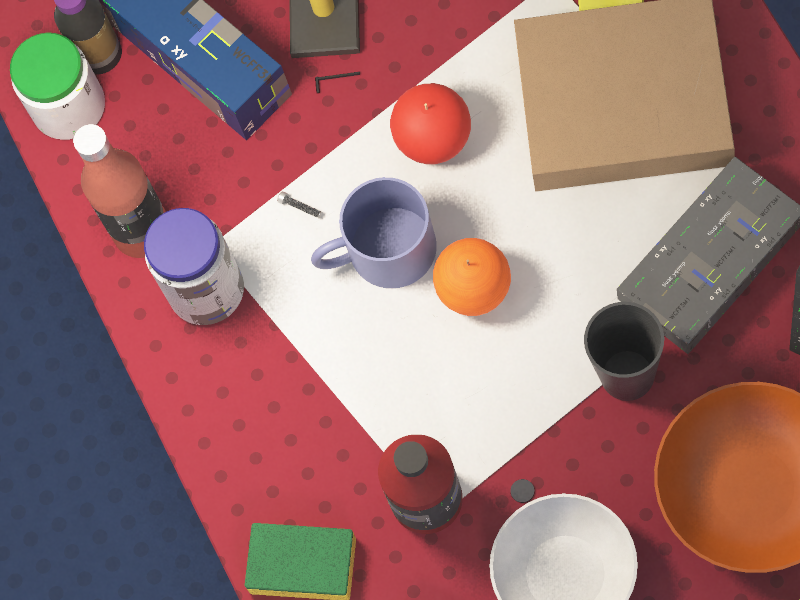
Q: Estimate the camera's range to the jar seen at x=56, y=85. Report lengths in m.
A: 2.53
Q: How far away from the viewer does the box seen at x=712, y=253 sit? Report lengths in m.
A: 2.47
Q: How far do you reckon the box seen at x=712, y=253 is from the jar seen at x=56, y=85? Report lengths in m.
A: 0.66
Q: What's the front-to-back distance from the spot at x=561, y=558 to the spot at x=228, y=593, relative to the camera? Report lengths in m.
A: 0.80
Q: How much distance separates the camera from the spot at x=586, y=48? Report lengths in m.
A: 2.54
Q: nearer the camera? the spot at x=38, y=298 or the spot at x=602, y=55
A: spot at x=602, y=55
Q: Camera distance of the bottle seen at x=117, y=190? Report lengths in m.
A: 2.43
